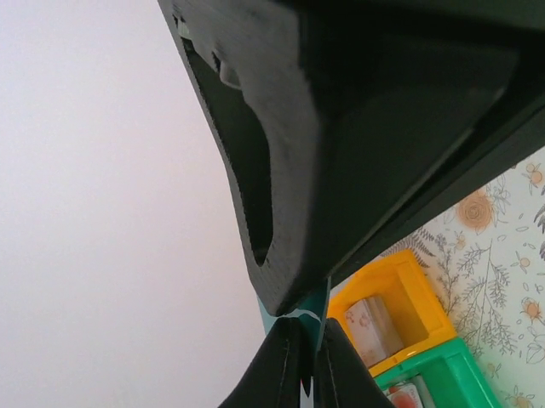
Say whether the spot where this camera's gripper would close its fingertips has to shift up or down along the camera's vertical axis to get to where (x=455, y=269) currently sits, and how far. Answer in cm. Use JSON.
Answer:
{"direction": "down", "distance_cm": 4.6}

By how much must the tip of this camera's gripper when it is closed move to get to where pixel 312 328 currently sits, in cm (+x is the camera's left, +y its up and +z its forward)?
(0.0, 0.6, -1.1)

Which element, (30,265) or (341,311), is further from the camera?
(341,311)

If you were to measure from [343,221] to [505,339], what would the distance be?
1.445ft

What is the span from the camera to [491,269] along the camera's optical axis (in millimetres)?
393

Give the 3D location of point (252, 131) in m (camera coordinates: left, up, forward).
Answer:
(0.004, 0.016, 0.080)

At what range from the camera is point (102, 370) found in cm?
51.7

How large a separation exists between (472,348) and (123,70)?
535mm

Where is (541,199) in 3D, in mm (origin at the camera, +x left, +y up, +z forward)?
(-268, 5, 345)

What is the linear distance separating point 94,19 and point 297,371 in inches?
19.10

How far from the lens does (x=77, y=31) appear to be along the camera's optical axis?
0.431 m

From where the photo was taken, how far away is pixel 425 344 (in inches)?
16.05

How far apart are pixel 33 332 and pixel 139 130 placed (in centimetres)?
27.9

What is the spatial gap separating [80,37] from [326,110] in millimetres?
497

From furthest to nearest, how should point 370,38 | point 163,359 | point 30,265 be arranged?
1. point 163,359
2. point 30,265
3. point 370,38

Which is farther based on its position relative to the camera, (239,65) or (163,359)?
(163,359)

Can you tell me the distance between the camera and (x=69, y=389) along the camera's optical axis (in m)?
0.502

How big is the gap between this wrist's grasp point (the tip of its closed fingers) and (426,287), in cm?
39.6

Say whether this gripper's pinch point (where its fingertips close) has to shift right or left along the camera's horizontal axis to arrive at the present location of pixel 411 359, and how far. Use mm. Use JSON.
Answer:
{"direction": "right", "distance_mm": 149}

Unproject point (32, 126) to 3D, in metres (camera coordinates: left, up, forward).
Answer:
(0.267, 0.087, 0.432)

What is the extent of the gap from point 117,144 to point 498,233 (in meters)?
0.460

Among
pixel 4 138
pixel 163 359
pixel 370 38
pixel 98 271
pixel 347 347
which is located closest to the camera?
pixel 370 38

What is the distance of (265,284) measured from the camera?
85 mm

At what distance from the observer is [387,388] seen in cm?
48.7

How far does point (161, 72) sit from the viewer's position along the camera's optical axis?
479mm

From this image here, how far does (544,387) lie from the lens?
13.66 inches
